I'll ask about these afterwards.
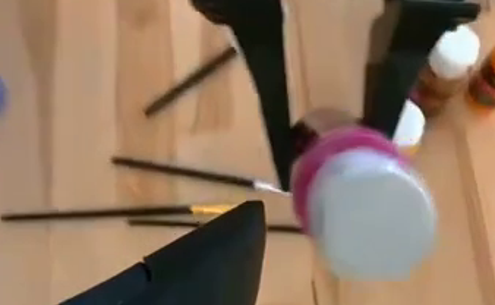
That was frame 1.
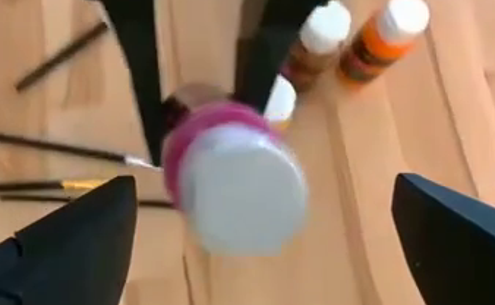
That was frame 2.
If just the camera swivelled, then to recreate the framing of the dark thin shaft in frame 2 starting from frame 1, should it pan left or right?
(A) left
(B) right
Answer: B
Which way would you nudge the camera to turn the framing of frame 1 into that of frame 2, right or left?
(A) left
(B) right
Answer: B
